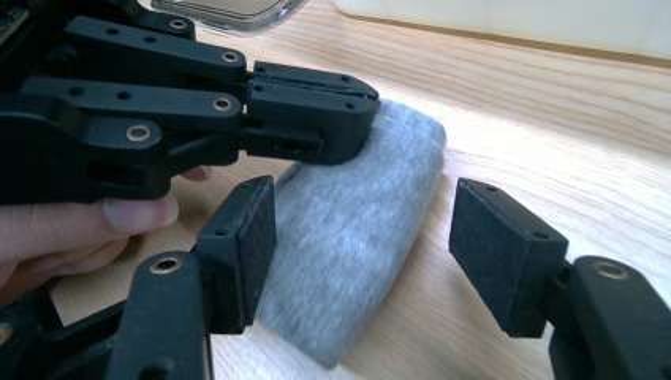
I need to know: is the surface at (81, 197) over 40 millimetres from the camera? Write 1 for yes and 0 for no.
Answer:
1
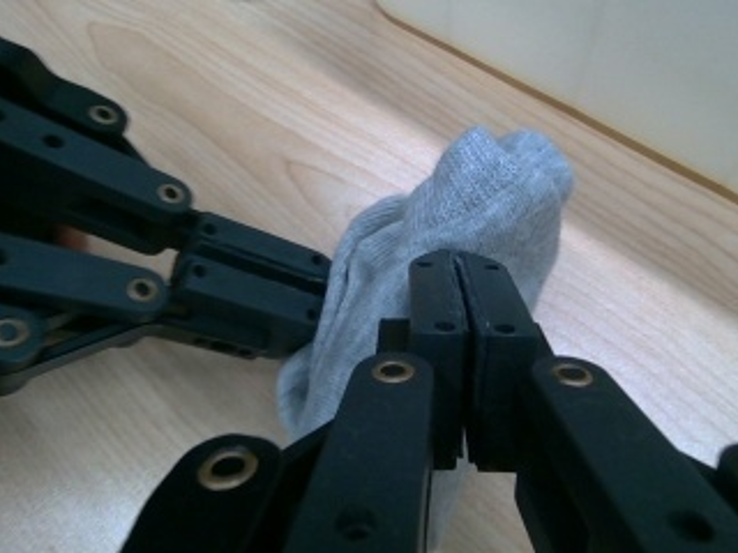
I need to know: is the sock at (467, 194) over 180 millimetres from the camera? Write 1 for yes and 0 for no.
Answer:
0
